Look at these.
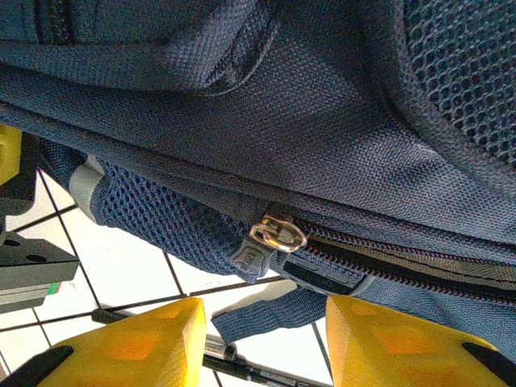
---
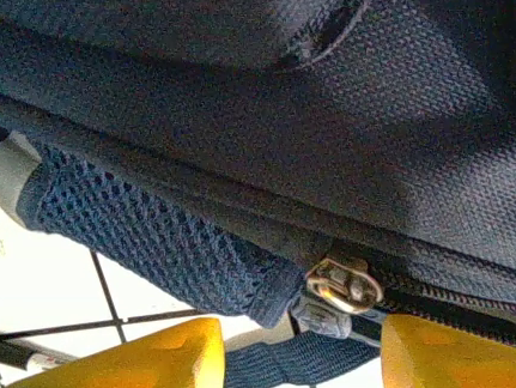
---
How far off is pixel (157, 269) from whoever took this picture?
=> About 4.2 inches
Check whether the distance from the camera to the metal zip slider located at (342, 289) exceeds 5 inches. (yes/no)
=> No
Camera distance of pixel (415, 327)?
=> About 3.3 inches
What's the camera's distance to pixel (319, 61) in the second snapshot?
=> About 2.7 inches
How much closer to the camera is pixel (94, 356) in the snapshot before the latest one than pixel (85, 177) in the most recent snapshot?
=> 1.4 inches
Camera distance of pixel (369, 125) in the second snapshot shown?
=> About 2.8 inches
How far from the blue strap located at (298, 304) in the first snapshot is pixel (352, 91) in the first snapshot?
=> About 6.6 inches
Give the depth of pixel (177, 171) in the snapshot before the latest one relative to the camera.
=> About 3.4 inches
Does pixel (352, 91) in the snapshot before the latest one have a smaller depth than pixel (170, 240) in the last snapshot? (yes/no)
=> Yes
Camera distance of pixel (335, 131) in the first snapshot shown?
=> About 3.2 inches
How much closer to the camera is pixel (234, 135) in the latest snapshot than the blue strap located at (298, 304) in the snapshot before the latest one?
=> 5.5 inches
